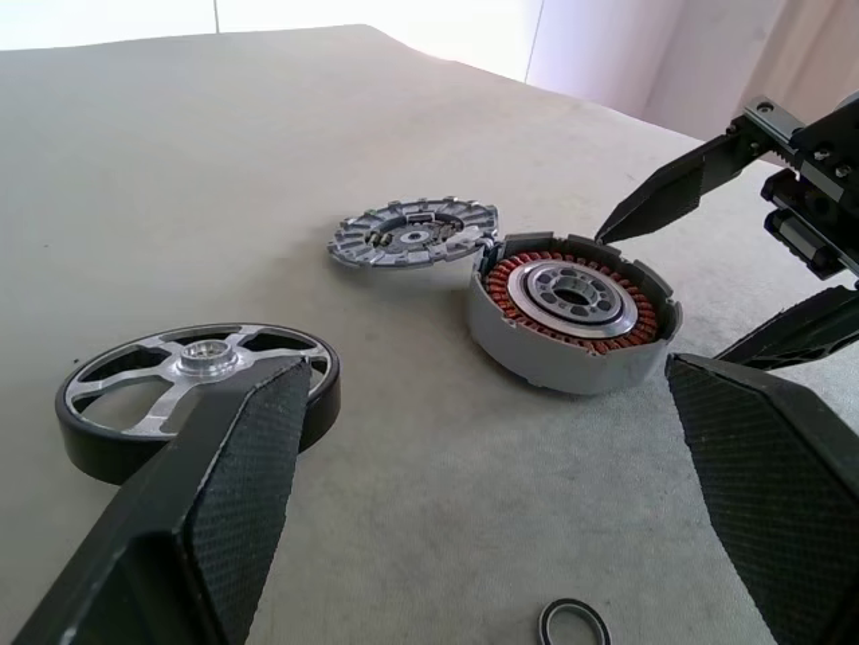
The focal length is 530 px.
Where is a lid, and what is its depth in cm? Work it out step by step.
Location: (424, 231)
Edge pixels: (328, 242), (497, 226)
Apparent size = √((497 − 328)² + (242 − 226)²) = 170 px
True size ≈ 8.8 cm
Distance from the camera = focal length × true size / apparent size = 530 × 8.8 / 170 = 27.4 cm
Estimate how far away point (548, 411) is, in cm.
21.3
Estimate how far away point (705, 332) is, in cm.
27.2
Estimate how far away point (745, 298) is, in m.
0.302
